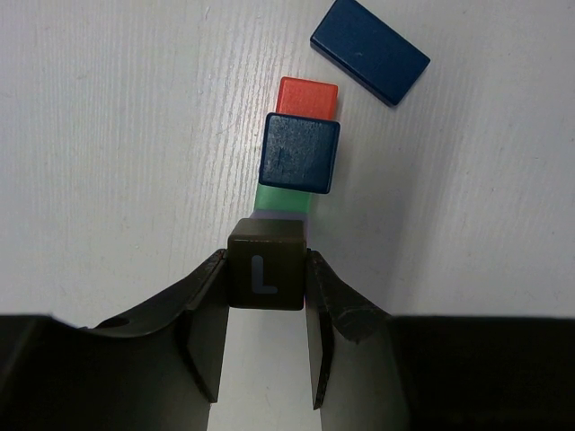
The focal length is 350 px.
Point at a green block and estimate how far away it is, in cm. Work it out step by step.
Position in the image: (283, 200)
Opposite edges: (255, 197), (309, 205)
Size in pixels = sqrt((309 - 255)^2 + (205 - 197)^2) = 55 px
Physical size ≈ 2.8 cm
Depth = focal length * physical size / size in pixels = 350 * 2.8 / 55 = 17.8 cm
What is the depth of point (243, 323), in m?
0.241
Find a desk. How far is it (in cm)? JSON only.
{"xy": [108, 135], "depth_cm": 22.1}
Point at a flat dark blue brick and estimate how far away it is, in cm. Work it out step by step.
Position in the image: (369, 49)
Opposite edges: (324, 16), (412, 85)
Size in pixels = sqrt((412 - 324)^2 + (85 - 16)^2) = 112 px
Physical size ≈ 6.0 cm
Depth = focal length * physical size / size in pixels = 350 * 6.0 / 112 = 18.8 cm
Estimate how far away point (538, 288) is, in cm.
22.1
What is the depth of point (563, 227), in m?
0.212
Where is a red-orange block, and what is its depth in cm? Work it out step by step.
Position in the image: (307, 96)
Opposite edges: (278, 94), (337, 102)
Size in pixels = sqrt((337 - 278)^2 + (102 - 94)^2) = 60 px
Physical size ≈ 3.1 cm
Depth = focal length * physical size / size in pixels = 350 * 3.1 / 60 = 18.1 cm
